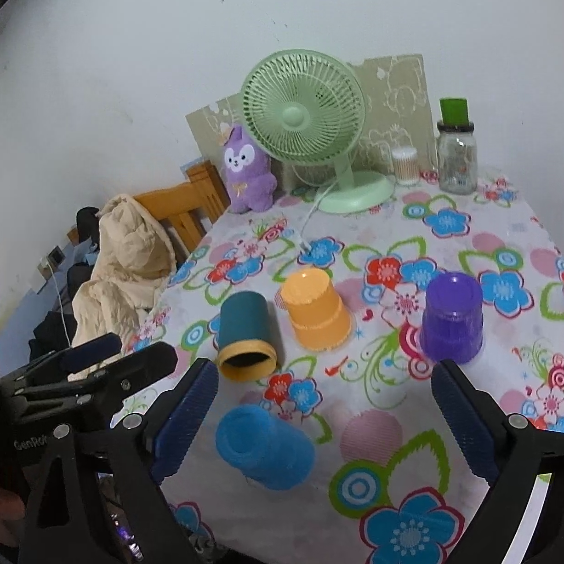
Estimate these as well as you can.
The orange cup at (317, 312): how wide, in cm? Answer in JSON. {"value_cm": 5.9}
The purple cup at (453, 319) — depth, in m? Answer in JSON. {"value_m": 0.220}
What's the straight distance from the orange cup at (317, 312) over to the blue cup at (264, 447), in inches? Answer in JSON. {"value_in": 5.7}
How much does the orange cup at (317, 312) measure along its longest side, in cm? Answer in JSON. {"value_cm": 9.4}
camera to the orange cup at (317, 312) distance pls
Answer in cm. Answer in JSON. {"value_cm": 28.2}
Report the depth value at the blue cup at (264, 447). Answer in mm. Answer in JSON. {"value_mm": 173}
